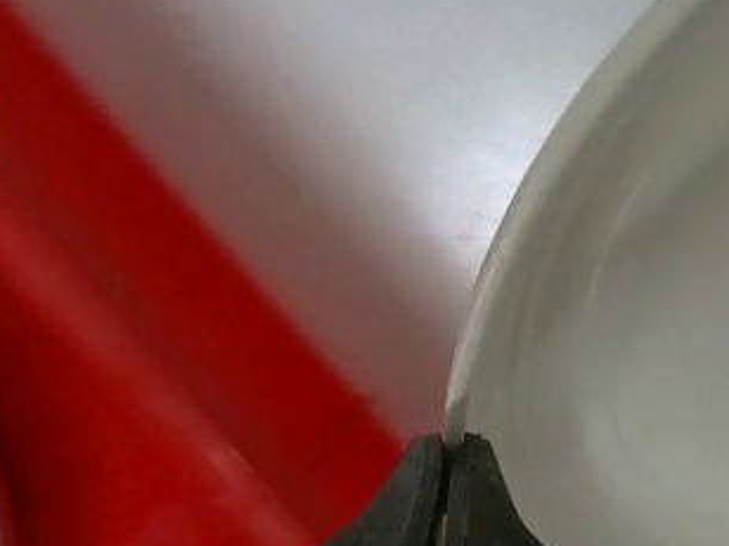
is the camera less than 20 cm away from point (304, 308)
no
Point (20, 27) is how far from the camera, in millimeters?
~293 mm
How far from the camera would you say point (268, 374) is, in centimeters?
~26.1 cm
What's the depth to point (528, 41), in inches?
~9.4 in
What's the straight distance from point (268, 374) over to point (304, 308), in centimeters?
~3.8 cm
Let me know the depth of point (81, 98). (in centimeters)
~29.0 cm
